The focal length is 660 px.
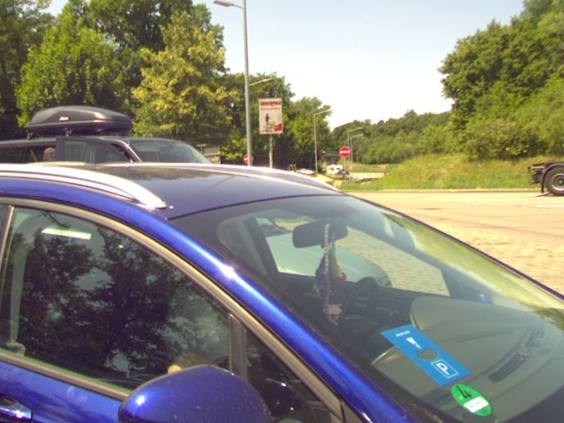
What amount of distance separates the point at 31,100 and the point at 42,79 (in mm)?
1350

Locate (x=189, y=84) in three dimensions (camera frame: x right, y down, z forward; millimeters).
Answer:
(-3416, -4565, 23918)

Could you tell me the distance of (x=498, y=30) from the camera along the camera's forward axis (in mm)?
53062

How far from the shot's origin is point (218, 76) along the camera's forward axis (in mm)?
24333

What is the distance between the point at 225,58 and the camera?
23.8 metres

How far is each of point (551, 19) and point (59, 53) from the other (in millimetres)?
32864

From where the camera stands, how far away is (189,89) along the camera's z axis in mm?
23127

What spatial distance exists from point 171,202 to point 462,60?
168 feet

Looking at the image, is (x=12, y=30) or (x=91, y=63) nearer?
(x=91, y=63)

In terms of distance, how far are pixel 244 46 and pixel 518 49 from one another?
92.9 ft

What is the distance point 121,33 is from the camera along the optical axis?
2717 inches

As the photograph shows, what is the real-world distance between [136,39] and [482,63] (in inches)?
1401

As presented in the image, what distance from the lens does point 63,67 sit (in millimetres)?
32952

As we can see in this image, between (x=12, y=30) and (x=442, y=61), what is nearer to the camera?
(x=12, y=30)

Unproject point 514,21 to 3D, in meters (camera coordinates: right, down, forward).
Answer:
(16.92, -13.93, 52.89)

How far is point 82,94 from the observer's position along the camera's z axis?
108 ft

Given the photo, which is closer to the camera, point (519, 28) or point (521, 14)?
point (519, 28)

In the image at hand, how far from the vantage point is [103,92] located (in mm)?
33795

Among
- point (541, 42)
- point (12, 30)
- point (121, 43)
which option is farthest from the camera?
point (121, 43)

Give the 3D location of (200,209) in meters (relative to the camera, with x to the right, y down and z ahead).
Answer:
(-0.31, -0.01, 2.49)

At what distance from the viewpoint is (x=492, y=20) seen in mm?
51313

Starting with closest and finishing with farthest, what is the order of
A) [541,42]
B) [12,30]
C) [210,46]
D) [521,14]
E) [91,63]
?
1. [210,46]
2. [91,63]
3. [12,30]
4. [541,42]
5. [521,14]

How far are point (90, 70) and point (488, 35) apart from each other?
30.9 meters
